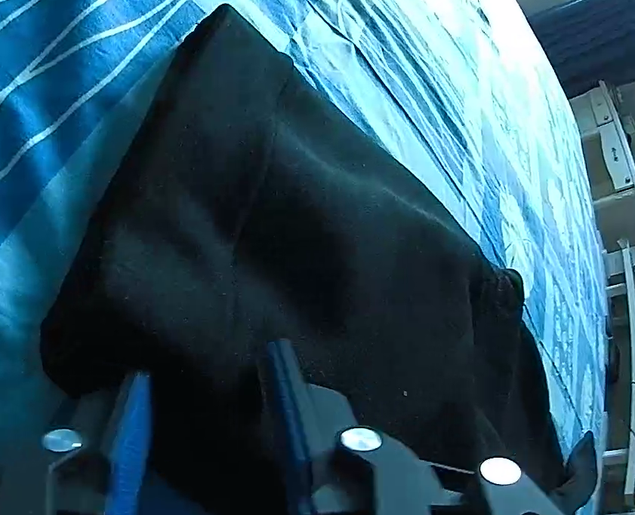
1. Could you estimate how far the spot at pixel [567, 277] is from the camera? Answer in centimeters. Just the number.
68.3
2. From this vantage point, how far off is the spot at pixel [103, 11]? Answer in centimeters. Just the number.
13.7
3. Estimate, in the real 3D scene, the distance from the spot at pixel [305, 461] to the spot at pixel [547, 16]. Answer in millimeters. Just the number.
3170
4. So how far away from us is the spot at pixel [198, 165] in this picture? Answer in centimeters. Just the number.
13.3
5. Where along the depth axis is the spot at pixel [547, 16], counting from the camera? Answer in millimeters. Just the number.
2409
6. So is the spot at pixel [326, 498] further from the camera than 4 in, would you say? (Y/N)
N
